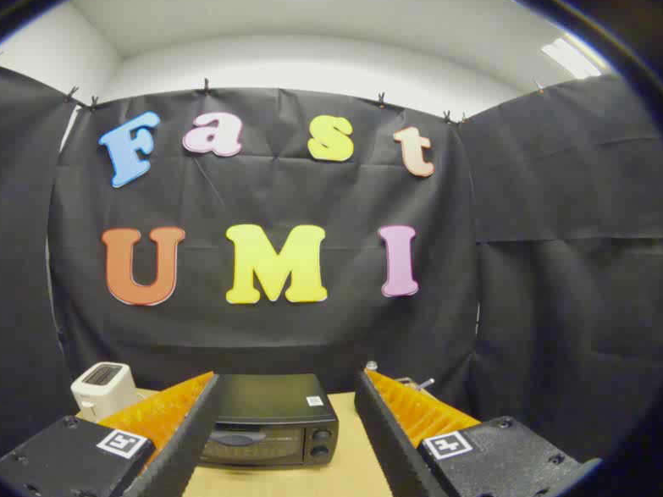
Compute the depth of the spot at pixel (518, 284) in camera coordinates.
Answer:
~93.1cm
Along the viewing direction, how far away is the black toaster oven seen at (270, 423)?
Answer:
~38.7cm
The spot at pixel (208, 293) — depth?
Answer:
~86.6cm
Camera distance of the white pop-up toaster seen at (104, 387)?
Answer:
~41.6cm
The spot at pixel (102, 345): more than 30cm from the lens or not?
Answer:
yep
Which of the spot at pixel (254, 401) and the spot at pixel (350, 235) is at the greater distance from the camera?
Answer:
the spot at pixel (350, 235)
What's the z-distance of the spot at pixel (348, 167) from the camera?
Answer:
~114.0cm
